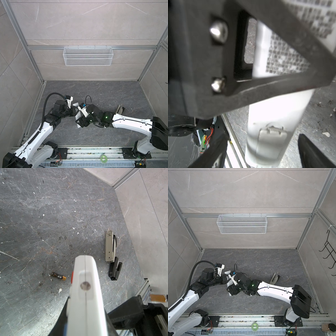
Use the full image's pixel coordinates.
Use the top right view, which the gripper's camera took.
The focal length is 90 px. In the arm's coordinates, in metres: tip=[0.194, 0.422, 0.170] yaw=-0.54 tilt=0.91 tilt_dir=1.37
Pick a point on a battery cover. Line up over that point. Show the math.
Battery cover: pixel (271, 141)
Where the gripper would land: (262, 138)
Error right in the image ≈ 0.010 m
Error up in the image ≈ -0.002 m
Image right, in the arm's axes = (cos(yaw), sin(yaw)) = (cos(-0.54), sin(-0.54)) = (0.858, -0.514)
Image up, in the arm's axes = (-sin(yaw), cos(yaw)) = (0.514, 0.858)
Move = error right × image right + error up × image up = 0.010 × (0.858, -0.514) + (-0.002) × (0.514, 0.858) = (0.008, -0.007) m
Target = tip + move = (0.194, 0.422) + (0.008, -0.007) = (0.202, 0.415) m
Length of the move = √(0.008² + (-0.007)²) = 0.011 m
Lined up to begin with (within 0.02 m)? 0.011 < 0.02, so yes
